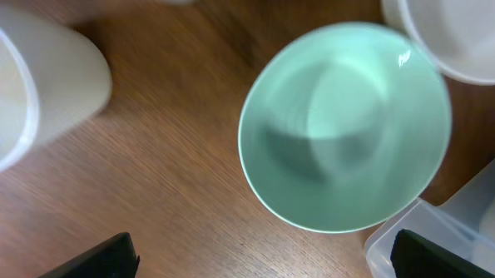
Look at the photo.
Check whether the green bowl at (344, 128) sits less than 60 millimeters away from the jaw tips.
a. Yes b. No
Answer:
b.
